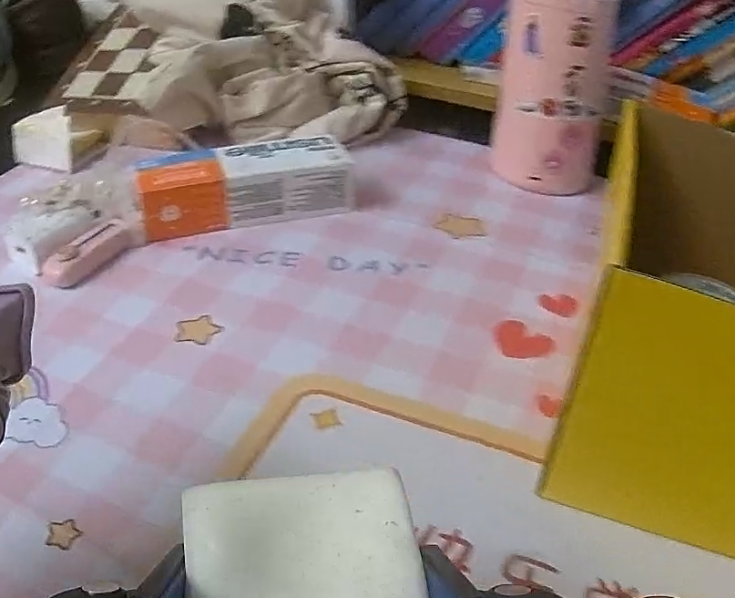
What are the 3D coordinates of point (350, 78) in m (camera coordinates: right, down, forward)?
(-0.012, -0.193, 0.576)

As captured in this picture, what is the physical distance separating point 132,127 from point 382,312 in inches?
12.52

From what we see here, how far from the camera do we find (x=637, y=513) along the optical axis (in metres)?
0.27

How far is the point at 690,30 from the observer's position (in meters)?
0.55

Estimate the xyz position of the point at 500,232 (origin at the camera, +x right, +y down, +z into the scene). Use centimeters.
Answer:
(9.4, -4.8, 47.5)

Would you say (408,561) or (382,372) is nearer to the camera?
(408,561)

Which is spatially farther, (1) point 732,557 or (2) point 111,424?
(2) point 111,424

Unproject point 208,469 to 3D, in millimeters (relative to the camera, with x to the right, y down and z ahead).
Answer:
(-70, 75, 289)

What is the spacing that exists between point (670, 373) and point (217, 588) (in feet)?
0.59

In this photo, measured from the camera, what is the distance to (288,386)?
336 mm

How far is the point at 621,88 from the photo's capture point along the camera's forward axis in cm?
56.1

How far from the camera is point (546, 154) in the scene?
1.683 feet

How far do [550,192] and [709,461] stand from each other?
32.5 centimetres

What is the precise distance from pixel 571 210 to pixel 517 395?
227 millimetres

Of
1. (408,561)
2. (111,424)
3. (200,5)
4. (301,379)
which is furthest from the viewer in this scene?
(200,5)

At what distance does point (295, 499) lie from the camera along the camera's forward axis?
0.403 ft

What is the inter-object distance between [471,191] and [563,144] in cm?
8.3

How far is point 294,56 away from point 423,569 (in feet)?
1.76

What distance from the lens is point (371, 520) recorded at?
0.394ft

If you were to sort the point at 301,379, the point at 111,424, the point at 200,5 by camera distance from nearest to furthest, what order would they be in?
the point at 111,424 < the point at 301,379 < the point at 200,5

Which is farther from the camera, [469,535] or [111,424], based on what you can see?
[111,424]

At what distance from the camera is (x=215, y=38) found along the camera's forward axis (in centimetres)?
54.5

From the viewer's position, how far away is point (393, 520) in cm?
12.1
